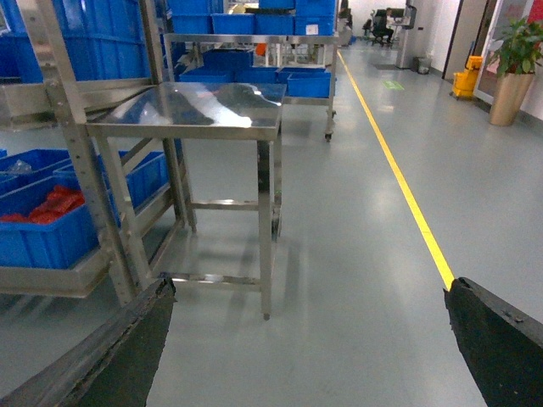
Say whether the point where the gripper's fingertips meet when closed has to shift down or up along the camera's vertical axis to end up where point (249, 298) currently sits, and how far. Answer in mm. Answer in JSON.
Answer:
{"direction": "down", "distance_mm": 351}

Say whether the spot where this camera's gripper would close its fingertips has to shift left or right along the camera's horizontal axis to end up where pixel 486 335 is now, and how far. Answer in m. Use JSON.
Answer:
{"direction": "right", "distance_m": 0.043}

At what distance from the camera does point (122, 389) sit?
0.242 ft

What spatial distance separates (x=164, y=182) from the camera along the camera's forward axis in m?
1.835

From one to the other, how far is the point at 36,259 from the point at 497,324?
4.136ft

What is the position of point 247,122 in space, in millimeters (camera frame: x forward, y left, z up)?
(981, 85, 254)

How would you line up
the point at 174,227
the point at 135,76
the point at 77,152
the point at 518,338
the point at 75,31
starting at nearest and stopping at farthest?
the point at 518,338, the point at 77,152, the point at 75,31, the point at 135,76, the point at 174,227

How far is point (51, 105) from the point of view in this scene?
2.941 feet

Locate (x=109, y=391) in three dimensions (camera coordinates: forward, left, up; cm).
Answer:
(6.9, 3.4, -3.6)

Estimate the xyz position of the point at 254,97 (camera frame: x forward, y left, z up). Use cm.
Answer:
(125.0, 8.4, 41.4)

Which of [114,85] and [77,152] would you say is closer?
[77,152]

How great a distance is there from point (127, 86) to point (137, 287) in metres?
0.780

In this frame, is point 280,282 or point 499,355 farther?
point 280,282

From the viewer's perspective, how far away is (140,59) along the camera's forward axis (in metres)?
1.449

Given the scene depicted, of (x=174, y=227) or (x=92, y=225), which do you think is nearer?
(x=92, y=225)

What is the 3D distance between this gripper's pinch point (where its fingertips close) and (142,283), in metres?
1.325

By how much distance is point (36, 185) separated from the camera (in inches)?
53.18

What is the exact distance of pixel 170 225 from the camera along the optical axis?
191.6 centimetres

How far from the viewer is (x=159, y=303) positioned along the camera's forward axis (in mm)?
88

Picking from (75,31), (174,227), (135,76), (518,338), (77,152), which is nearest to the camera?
(518,338)

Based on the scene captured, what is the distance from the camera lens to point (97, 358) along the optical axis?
0.067 meters

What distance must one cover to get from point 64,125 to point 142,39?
0.714 m

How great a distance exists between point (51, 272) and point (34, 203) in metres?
0.443

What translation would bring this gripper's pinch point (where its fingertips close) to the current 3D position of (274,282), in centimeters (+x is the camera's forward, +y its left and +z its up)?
(143.6, 2.0, -30.0)

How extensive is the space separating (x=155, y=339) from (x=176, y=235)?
1.848 metres

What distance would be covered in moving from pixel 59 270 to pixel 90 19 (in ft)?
2.727

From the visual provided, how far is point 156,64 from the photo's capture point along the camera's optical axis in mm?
1437
